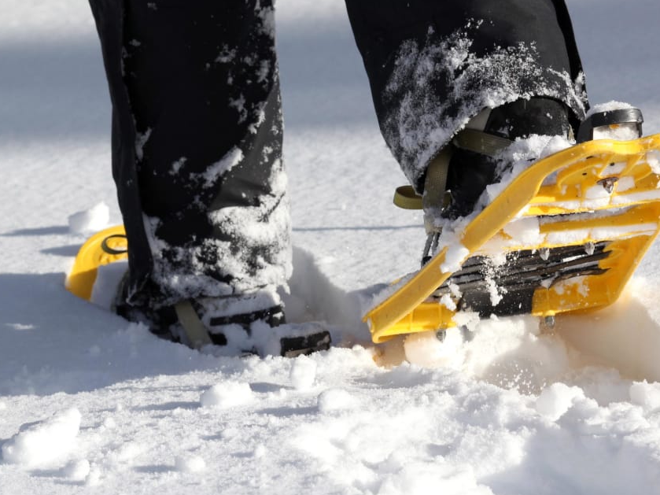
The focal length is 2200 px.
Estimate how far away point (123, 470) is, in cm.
251.0
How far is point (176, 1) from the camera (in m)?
2.791
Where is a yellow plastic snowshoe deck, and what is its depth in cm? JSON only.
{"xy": [547, 238], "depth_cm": 257.7}
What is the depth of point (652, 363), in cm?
276.7
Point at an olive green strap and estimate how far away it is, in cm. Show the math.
Position in the image: (442, 170)
Opposite edges: (397, 207), (492, 134)
Size in the image = √((492 − 397)² + (207 − 134)²) = 120 px
True size ≈ 14.3 cm
Depth = focal length × true size ÷ size in the image = 2200 × 14.3 ÷ 120 = 262.2 cm
